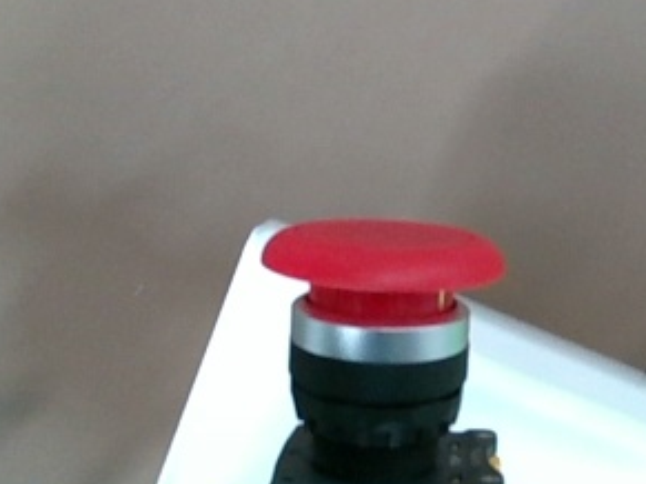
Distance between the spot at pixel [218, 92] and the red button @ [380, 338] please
13.3 inches
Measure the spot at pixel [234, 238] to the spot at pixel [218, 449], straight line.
6.6 inches
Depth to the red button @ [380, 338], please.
5.3 inches
